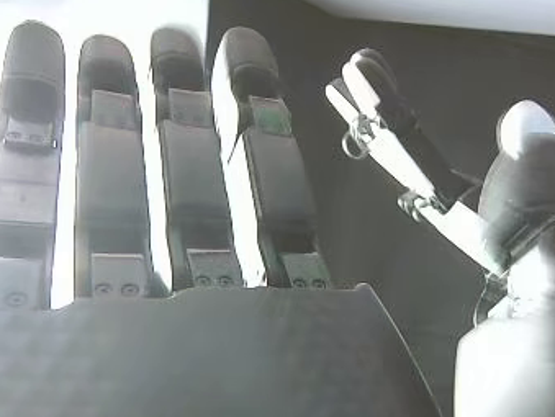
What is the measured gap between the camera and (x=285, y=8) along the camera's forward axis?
74.7cm

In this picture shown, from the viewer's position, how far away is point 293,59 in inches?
30.52

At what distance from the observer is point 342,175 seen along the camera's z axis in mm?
868

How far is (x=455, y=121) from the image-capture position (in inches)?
31.82

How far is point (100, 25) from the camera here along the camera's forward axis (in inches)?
20.48

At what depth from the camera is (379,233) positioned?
85.8cm

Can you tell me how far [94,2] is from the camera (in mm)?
511

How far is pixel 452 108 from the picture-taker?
80.7 centimetres

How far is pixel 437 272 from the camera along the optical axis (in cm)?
83.1
